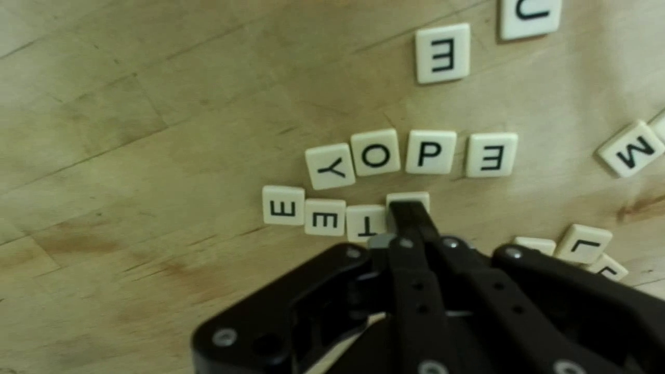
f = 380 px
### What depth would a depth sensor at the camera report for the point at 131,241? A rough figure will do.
191 millimetres

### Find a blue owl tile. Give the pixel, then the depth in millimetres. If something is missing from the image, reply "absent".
absent

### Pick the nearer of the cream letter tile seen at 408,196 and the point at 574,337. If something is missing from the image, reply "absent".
The point at 574,337

